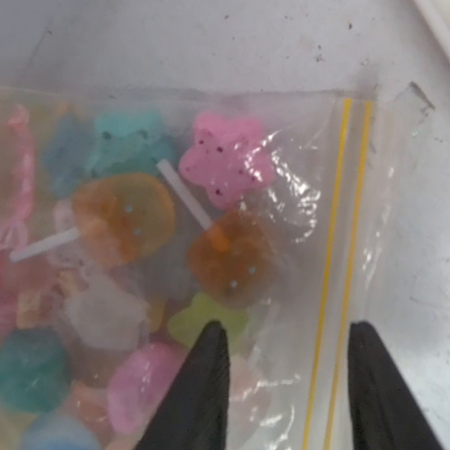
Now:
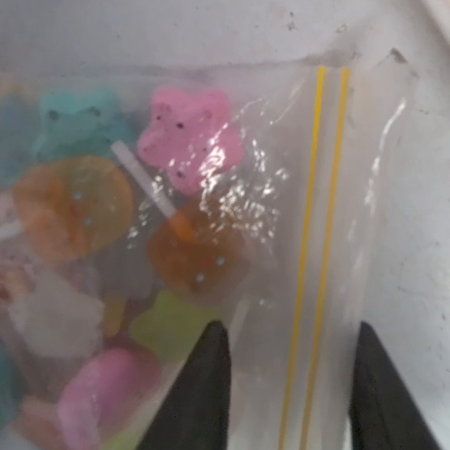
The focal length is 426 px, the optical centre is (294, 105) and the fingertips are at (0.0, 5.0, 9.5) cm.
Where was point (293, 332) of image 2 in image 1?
[317, 338]
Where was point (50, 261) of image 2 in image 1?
[101, 265]
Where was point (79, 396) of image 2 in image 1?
[125, 384]
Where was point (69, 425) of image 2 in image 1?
[116, 409]
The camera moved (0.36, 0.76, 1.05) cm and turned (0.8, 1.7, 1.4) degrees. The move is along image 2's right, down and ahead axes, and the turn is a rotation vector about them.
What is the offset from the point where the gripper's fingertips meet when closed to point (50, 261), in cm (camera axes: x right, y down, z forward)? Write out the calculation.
Same point in image 1: (101, 265)
Lens distortion: small
With the camera's turn undone = (101, 265) rotated by (-0.8, -1.7, -1.4) degrees = (89, 279)
Shift in x = 89 - 50 = 39 px
Pixels from centre = 89 - 294 = -205 px
Depth = (focal length · move right - pixels from centre · move ahead) / shift = (426 · 0.36 - (-205) · 1.05) / 39 = (153.36 - (-215.25)) / 39 = 368.61 / 39 = 9.5 cm
Right of the camera ≈ -5.4 cm
Down from the camera ≈ 3.2 cm
Offset = (right, down, depth) - fingertips = (-5.4, 3.2, 9.5) - (0.0, 5.0, 9.5) = (-5.4, -1.8, 0.0) cm
Is that point where the fingertips would close? no
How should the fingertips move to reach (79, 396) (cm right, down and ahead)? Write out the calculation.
Same point in image 1: (125, 384)
Lens distortion: small
With the camera's turn undone = (125, 384) rotated by (-0.8, -1.7, -1.4) degrees = (116, 400)
Shift in x = 116 - 79 = 37 px
Pixels from centre = 116 - 294 = -178 px
Depth = (focal length · move right - pixels from centre · move ahead) / shift = (426 · 0.36 - (-178) · 1.05) / 37 = (153.36 - (-186.9)) / 37 = 340.26 / 37 = 9.2 cm
Right of the camera ≈ -4.6 cm
Down from the camera ≈ 5.9 cm
Offset = (right, down, depth) - fingertips = (-4.6, 5.9, 9.2) - (0.0, 5.0, 9.5) = (-4.6, 0.9, -0.3) cm
Is that point where the fingertips would close? maybe
